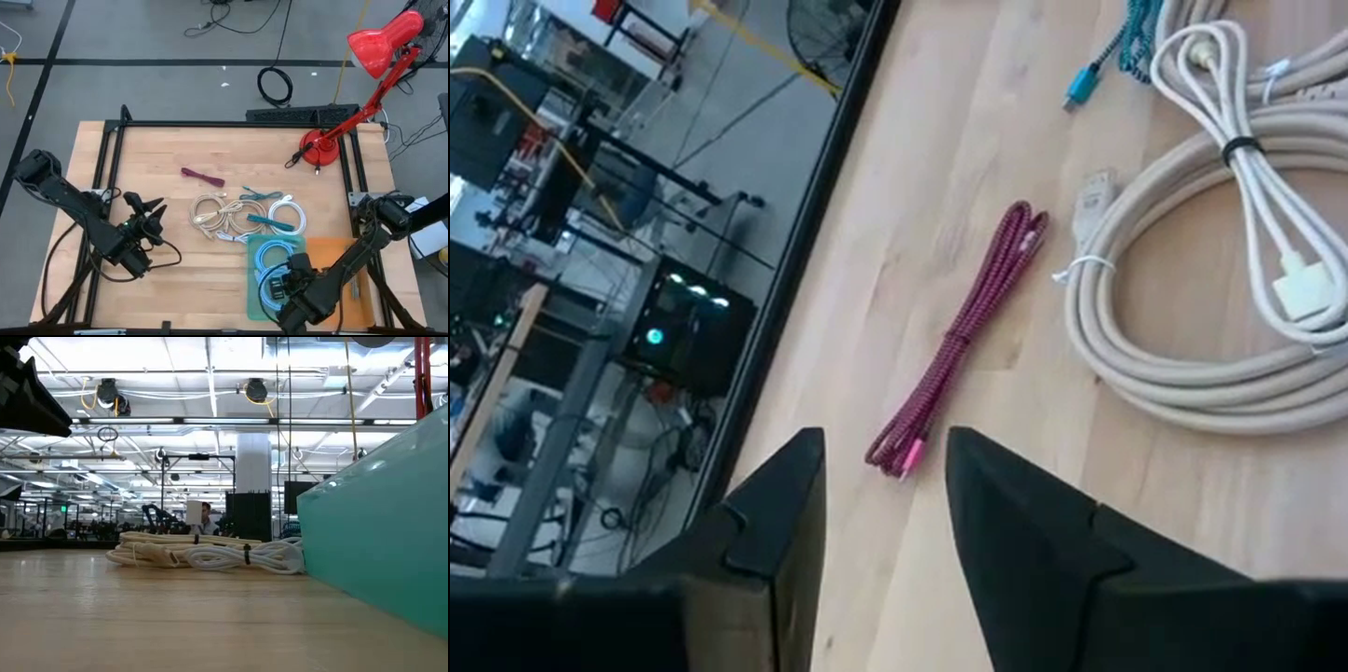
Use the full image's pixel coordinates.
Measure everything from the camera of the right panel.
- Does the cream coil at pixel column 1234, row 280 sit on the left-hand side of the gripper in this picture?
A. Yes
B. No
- B. No
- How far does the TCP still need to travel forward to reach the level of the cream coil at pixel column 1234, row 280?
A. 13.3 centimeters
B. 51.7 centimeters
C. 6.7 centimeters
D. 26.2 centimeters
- A. 13.3 centimeters
